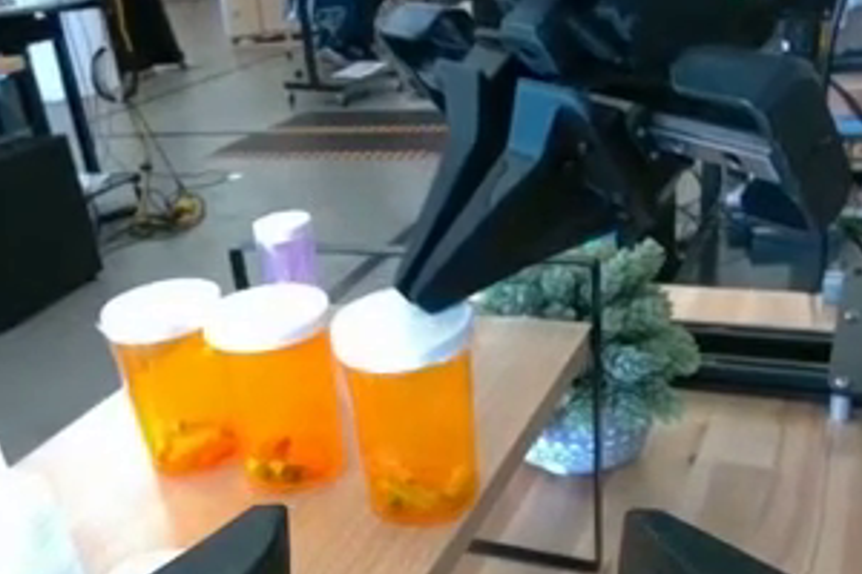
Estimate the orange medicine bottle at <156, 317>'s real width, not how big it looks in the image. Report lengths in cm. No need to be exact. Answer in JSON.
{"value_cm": 4}

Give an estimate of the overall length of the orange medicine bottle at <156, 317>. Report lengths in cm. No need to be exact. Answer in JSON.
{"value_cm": 7}

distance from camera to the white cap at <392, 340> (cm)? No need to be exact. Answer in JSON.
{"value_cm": 30}

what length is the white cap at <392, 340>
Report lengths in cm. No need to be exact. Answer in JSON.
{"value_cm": 5}

